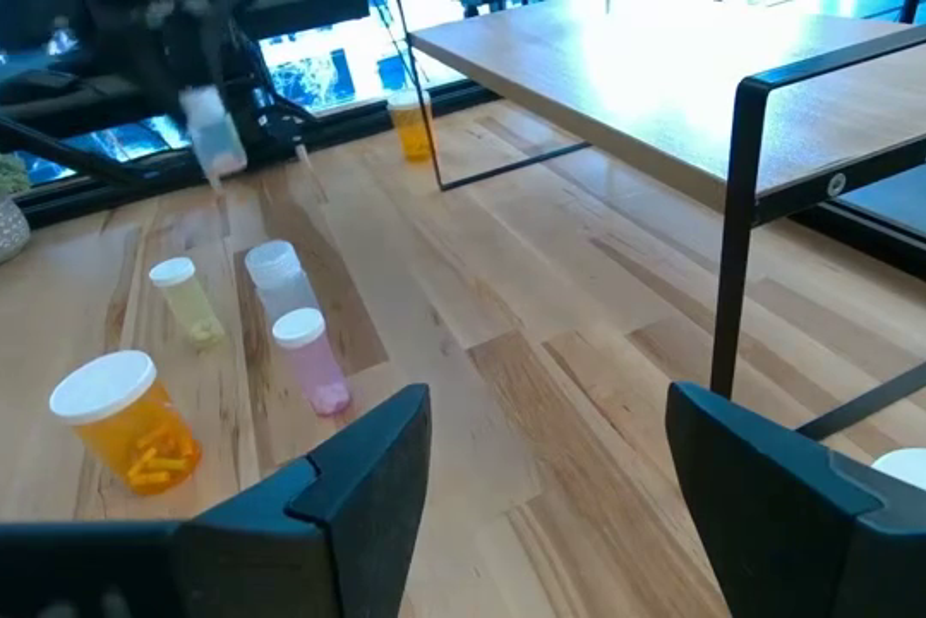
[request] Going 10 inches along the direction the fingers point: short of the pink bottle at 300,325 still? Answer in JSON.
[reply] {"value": false}
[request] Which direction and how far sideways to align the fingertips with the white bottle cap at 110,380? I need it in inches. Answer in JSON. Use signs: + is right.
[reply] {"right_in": -8.0}
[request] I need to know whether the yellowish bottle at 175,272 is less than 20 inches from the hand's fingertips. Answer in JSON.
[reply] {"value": true}
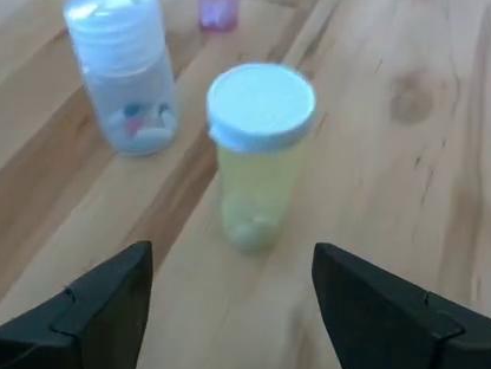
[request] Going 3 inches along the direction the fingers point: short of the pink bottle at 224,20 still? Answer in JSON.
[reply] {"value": true}
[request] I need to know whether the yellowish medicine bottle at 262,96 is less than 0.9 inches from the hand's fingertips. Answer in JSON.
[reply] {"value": false}
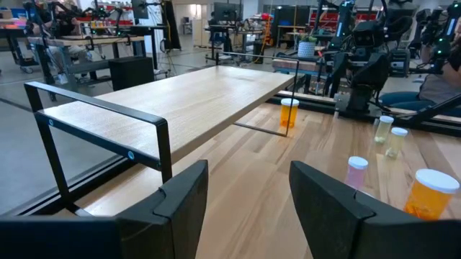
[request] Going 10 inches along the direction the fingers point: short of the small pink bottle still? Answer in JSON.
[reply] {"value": false}
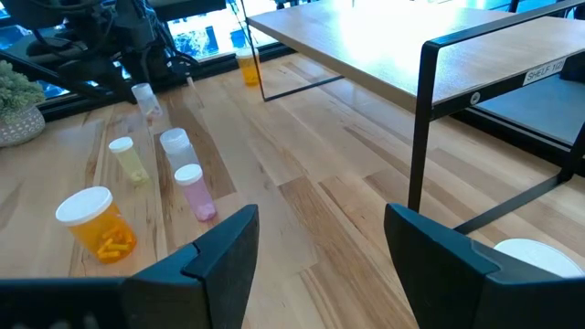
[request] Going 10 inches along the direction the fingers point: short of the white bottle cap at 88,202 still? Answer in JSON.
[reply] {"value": false}
